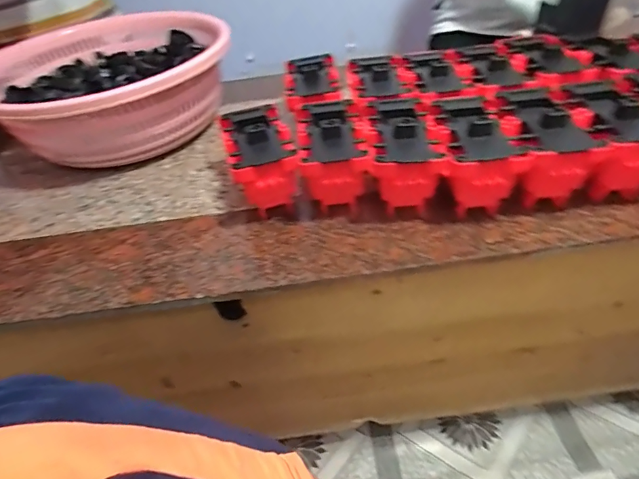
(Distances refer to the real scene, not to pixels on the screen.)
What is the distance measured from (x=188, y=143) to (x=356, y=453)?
0.732m

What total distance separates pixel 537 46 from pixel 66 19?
886 mm

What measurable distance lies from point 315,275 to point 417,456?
2.161ft

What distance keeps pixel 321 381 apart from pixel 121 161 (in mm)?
481

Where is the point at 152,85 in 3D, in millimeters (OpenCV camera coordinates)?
(-215, -199, 521)

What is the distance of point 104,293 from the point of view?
0.438 meters

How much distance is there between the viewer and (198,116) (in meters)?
0.629

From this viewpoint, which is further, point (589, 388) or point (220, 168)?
point (589, 388)

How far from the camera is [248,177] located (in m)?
0.444

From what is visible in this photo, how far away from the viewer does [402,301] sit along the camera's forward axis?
57.6 cm

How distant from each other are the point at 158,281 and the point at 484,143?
1.276ft

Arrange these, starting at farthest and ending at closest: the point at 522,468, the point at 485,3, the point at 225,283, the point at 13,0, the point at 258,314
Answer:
the point at 485,3 > the point at 522,468 > the point at 13,0 > the point at 258,314 > the point at 225,283

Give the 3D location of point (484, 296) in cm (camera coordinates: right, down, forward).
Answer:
(23.9, 8.2, 58.0)

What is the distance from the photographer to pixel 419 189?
1.446 ft

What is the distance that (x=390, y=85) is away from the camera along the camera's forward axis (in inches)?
22.14

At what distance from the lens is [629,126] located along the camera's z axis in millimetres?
419

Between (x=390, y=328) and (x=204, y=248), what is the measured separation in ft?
1.028

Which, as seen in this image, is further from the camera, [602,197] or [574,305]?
[574,305]

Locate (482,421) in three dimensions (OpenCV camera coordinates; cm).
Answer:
(36.7, 40.9, 90.3)

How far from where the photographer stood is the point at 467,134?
439 mm

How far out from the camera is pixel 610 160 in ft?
1.339

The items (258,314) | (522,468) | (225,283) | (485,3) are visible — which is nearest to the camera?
(225,283)

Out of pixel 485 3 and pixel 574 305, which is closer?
pixel 574 305
